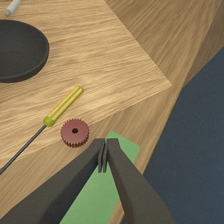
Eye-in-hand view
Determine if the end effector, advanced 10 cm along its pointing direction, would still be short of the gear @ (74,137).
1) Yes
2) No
2) No
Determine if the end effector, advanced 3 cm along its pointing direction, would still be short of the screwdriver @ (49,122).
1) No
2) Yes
2) Yes
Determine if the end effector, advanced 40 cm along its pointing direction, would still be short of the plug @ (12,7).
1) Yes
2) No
2) No
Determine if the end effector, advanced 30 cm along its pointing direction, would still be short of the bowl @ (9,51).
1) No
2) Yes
1) No
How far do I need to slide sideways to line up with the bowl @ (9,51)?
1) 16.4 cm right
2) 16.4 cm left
2) 16.4 cm left
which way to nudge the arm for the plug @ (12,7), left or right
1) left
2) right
1) left
